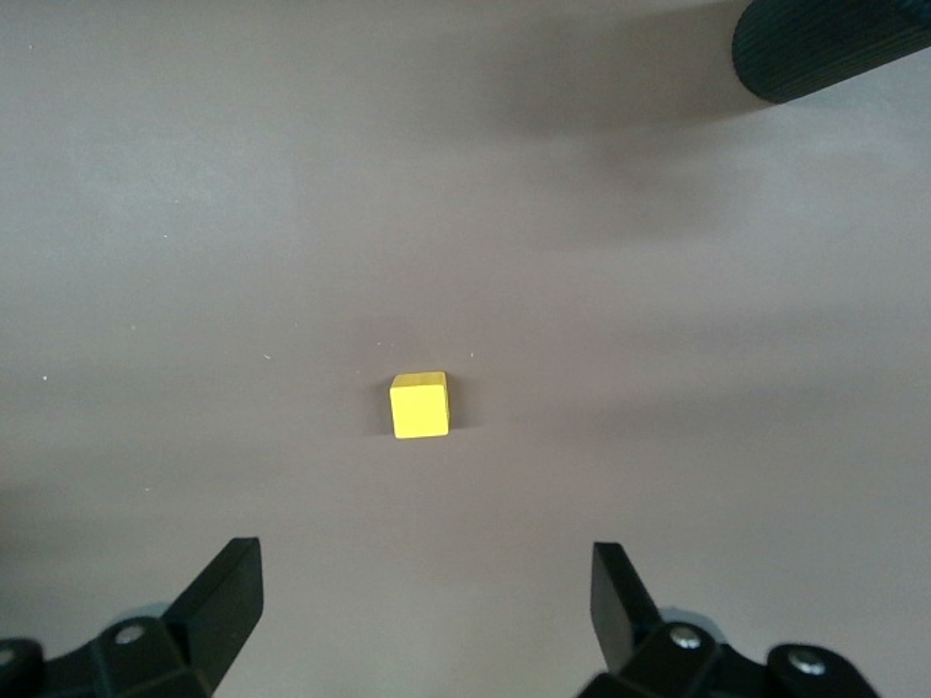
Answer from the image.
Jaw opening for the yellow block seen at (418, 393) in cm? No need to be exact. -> 5 centimetres
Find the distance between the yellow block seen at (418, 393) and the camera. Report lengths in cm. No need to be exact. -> 51 centimetres
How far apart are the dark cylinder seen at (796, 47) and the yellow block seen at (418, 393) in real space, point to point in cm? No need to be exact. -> 40 centimetres
